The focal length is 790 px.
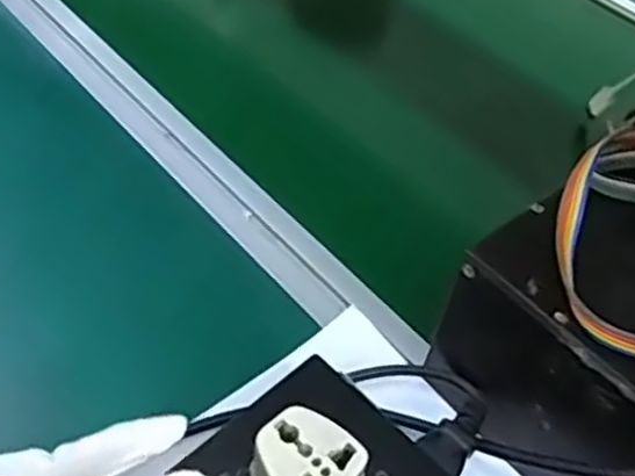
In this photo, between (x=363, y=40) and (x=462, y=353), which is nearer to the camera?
(x=462, y=353)

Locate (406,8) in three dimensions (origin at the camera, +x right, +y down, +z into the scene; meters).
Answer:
(0.147, -0.377, 1.290)

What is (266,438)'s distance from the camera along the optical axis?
30.6 cm

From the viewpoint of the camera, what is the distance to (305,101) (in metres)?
1.356

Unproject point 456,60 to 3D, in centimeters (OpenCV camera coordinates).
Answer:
(22.3, -28.4, 126.3)

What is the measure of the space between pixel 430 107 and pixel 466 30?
0.133 meters

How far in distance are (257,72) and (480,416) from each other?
3.565ft

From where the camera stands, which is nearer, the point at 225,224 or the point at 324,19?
the point at 225,224

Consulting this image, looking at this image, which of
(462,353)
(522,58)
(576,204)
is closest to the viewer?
(576,204)

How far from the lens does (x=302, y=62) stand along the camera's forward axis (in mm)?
1366

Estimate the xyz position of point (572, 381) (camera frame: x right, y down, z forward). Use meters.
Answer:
(0.109, 0.061, 0.343)

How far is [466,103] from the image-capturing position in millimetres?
1259

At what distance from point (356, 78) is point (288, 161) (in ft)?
0.606

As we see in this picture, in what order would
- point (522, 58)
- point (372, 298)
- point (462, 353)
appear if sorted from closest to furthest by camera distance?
point (462, 353)
point (372, 298)
point (522, 58)

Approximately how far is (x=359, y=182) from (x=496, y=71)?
0.938 feet

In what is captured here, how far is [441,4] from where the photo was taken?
125.6 centimetres

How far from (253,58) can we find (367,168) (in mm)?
294

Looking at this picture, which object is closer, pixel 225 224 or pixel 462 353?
pixel 462 353

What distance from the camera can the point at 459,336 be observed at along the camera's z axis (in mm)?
409

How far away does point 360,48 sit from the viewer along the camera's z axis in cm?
132.0

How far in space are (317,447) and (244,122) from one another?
1124mm

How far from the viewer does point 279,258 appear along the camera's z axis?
501mm

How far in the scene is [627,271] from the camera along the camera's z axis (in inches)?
15.71
